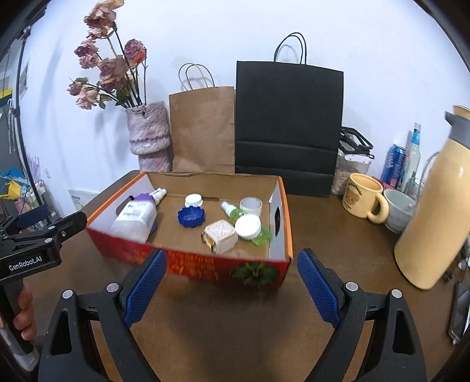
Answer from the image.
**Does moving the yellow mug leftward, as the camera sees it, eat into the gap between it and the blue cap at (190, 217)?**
yes

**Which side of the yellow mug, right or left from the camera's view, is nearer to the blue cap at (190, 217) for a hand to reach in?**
left

